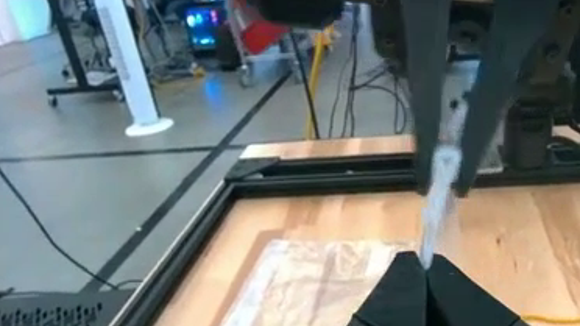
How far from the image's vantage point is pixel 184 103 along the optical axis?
3.822m

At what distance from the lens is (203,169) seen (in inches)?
105.12

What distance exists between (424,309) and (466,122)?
0.282 feet

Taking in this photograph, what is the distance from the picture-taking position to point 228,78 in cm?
431.9

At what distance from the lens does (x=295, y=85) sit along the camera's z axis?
3.854 metres

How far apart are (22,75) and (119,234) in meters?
3.710

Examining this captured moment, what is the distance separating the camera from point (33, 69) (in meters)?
5.408

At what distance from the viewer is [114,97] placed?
4283 mm

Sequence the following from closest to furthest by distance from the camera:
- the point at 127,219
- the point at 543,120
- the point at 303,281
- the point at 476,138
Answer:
the point at 476,138
the point at 303,281
the point at 543,120
the point at 127,219

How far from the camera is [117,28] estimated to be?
3163 mm

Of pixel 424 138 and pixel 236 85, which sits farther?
pixel 236 85

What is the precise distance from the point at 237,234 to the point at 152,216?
1.797 metres

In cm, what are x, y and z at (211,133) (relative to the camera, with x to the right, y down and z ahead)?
(-45.4, -17.3, 316.5)

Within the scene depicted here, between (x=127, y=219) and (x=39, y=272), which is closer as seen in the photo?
(x=39, y=272)

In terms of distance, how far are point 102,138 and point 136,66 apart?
506 millimetres

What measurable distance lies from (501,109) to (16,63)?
6.186 meters

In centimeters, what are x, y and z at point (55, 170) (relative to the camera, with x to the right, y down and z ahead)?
(-125.6, 4.9, 299.3)

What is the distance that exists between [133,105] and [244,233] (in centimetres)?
294.1

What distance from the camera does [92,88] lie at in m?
3.948

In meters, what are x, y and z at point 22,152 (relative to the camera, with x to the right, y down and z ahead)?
(-1.611, -0.058, 3.404)

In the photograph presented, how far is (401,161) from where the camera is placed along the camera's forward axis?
632 mm

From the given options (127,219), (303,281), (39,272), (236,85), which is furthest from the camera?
(236,85)

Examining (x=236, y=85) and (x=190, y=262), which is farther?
(x=236, y=85)
